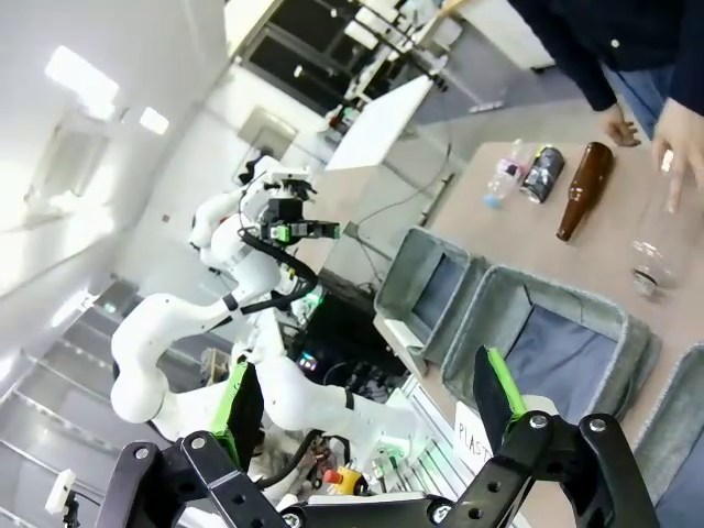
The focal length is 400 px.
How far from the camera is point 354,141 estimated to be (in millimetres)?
2524

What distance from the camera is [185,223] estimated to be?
200.28 inches

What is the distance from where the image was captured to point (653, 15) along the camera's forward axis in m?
0.36

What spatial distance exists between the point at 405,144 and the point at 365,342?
114.7cm

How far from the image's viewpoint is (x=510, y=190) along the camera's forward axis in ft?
2.76

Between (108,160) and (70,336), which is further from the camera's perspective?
(70,336)

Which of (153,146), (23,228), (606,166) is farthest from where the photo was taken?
(153,146)

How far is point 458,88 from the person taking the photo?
3.78 metres

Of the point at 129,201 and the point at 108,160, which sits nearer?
the point at 108,160

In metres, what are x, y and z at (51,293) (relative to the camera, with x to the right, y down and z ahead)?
(-2.624, 0.178, 2.826)

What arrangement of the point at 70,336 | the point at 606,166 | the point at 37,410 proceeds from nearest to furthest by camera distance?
the point at 606,166 → the point at 37,410 → the point at 70,336

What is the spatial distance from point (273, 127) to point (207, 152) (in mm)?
943

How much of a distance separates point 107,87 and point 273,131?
2.95 meters

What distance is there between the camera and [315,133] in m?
5.15

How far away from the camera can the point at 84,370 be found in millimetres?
3051

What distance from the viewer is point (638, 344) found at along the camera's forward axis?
0.38m

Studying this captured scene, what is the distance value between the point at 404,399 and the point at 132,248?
510.1cm

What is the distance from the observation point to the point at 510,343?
0.64 m

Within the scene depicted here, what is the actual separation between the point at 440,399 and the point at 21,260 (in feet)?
9.14

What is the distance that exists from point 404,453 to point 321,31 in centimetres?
519.4

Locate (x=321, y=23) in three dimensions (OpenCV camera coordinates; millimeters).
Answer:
(-398, -3259, 4577)

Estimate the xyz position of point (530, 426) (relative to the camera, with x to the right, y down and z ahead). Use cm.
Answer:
(4.6, 4.0, 9.2)
